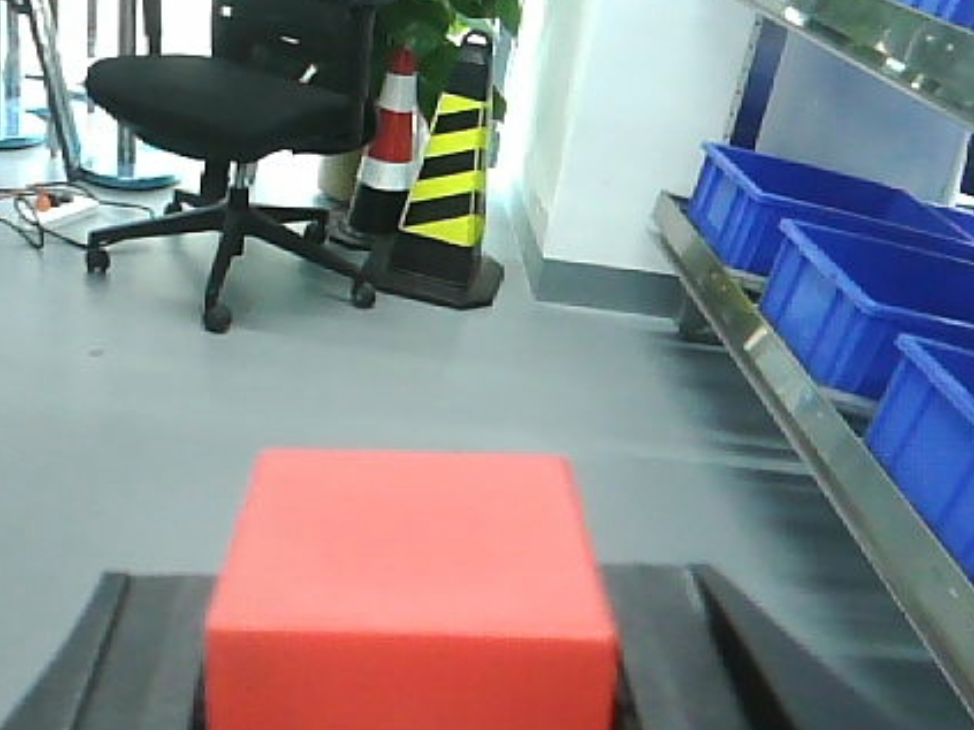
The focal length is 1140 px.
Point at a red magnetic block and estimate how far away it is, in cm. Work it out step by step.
Position in the image: (411, 643)
Opposite edges: (208, 687), (613, 687)
Span in the image = 613 - 208 = 405 px
Real span: about 3.1 cm
Depth = focal length * real span / span in the image = 1140 * 3.1 / 405 = 8.7 cm
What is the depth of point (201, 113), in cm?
240.8
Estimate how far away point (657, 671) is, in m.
0.091
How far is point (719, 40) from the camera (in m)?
2.669
